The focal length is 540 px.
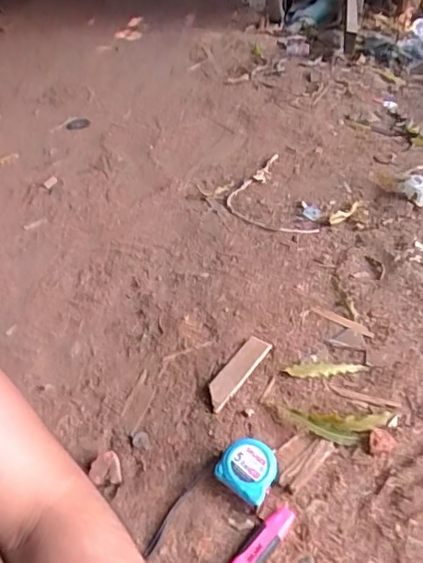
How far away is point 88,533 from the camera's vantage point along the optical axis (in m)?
0.318

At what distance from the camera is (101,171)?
1302mm

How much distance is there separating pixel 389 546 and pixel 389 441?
0.411ft

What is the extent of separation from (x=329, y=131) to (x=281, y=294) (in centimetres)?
65.2

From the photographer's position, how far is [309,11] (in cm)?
226.7

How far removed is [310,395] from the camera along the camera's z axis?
29.06 inches

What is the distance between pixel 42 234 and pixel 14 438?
0.850 m

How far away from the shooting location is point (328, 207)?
110.4cm

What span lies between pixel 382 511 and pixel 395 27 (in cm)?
218.8

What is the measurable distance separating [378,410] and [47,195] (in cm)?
87.7

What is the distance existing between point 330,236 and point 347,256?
0.065 m

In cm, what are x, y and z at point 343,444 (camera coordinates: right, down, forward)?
(16.5, 20.3, 67.2)

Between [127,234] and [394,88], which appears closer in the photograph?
[127,234]

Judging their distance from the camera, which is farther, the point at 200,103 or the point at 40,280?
the point at 200,103

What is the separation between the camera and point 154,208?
3.747 feet

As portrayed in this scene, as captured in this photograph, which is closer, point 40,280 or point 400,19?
point 40,280

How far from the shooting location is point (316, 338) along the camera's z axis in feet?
2.691

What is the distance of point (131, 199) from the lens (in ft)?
3.863

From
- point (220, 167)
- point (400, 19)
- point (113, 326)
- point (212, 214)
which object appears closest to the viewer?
point (113, 326)

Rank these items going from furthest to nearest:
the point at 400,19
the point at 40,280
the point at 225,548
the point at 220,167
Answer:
the point at 400,19 > the point at 220,167 > the point at 40,280 > the point at 225,548

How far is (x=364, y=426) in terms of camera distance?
2.240 ft

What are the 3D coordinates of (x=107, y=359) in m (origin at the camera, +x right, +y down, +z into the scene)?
(-0.160, 0.120, 0.834)

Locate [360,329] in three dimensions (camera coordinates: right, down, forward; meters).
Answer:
(0.232, 0.074, 0.830)
